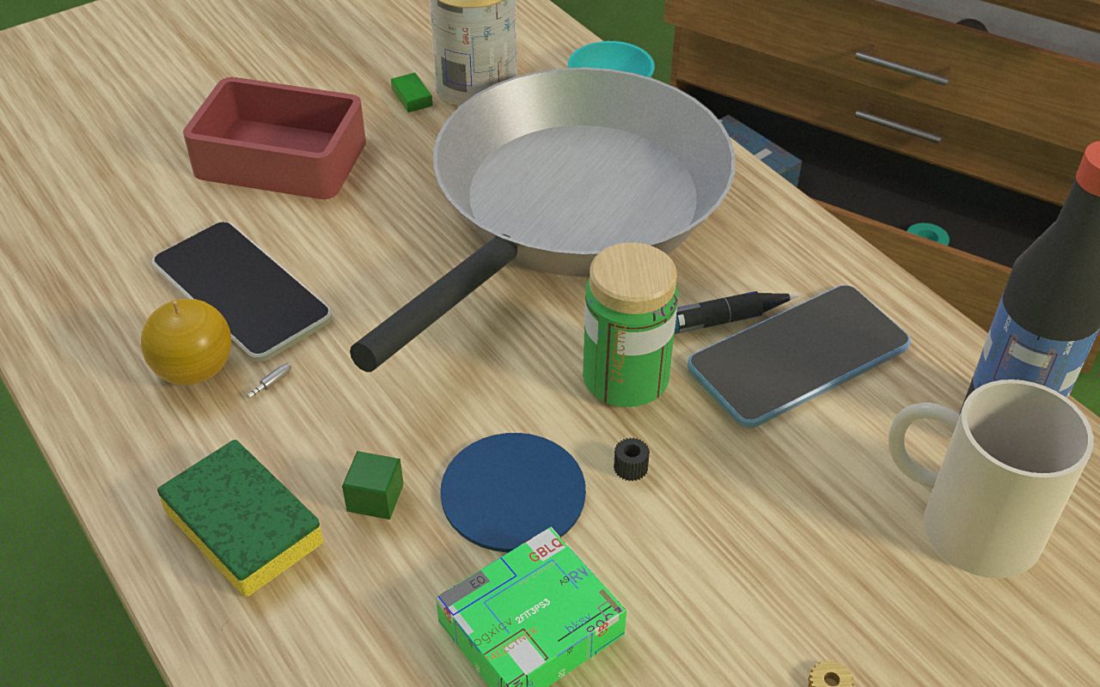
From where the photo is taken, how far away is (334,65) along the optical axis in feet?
3.815

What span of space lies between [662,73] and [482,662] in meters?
1.706

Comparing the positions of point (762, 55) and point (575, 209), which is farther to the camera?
point (762, 55)

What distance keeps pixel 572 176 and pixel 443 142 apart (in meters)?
0.111

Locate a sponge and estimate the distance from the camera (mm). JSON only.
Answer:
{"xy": [241, 517], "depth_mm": 777}

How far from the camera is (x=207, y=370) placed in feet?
2.831

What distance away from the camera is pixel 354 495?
79.5 cm

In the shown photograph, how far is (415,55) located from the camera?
3.856 feet

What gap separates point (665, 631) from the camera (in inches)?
29.55

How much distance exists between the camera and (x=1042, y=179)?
1.773 meters

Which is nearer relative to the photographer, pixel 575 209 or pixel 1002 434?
pixel 1002 434

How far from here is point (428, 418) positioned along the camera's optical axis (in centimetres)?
86.6

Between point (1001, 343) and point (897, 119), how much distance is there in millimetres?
1118

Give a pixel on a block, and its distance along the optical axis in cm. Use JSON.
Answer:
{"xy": [373, 484], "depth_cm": 78.9}

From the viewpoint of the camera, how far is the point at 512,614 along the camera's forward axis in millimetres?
725

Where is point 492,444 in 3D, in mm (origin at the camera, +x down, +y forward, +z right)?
(68, 845, -38)

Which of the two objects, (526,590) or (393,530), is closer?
(526,590)

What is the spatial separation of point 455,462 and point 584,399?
4.14 inches

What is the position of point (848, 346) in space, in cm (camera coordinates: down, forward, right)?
(0.2, 90.4, 21.5)
